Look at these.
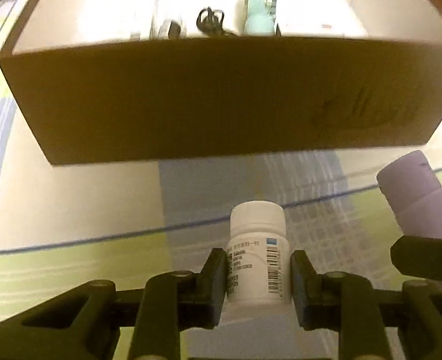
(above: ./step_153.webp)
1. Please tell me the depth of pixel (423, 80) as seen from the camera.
23.8 cm.
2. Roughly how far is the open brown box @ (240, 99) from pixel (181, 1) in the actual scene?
25.0 cm
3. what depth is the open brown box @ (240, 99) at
24.7 cm.
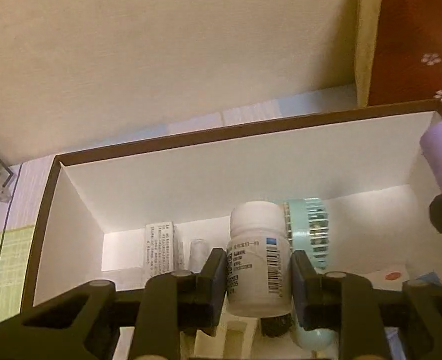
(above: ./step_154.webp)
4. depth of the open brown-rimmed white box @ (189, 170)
The depth is 32.0 cm.
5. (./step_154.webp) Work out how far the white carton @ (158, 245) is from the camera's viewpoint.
Looks like 31.9 cm.
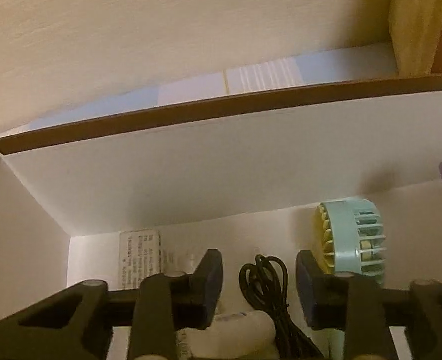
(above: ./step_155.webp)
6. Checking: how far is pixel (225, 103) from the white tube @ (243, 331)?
~12.4 cm
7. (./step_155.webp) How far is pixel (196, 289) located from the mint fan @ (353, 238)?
Just about 11.4 cm.
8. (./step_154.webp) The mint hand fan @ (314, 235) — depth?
Maybe 28.8 cm.
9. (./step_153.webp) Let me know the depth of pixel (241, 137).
Estimated at 28.4 cm.
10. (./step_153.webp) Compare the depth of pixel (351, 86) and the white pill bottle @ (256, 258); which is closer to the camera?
the white pill bottle @ (256, 258)
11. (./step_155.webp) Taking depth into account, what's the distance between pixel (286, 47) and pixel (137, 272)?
approx 27.4 cm
